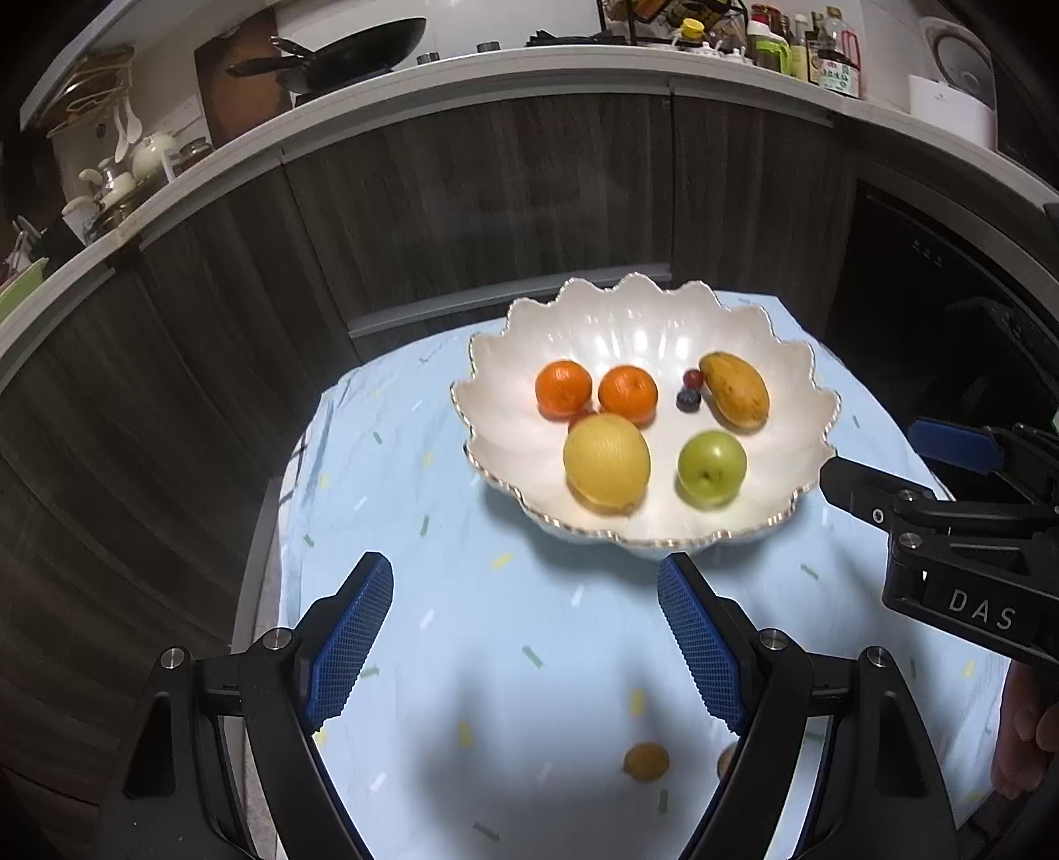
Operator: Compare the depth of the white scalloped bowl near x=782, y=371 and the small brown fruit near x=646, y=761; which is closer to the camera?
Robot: small brown fruit
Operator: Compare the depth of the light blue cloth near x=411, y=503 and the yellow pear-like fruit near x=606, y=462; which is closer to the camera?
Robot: yellow pear-like fruit
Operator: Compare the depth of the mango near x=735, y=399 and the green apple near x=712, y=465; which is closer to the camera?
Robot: green apple
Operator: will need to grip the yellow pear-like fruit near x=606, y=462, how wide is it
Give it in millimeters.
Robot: 54
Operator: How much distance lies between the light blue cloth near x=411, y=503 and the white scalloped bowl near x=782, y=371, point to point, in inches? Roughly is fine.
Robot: 12
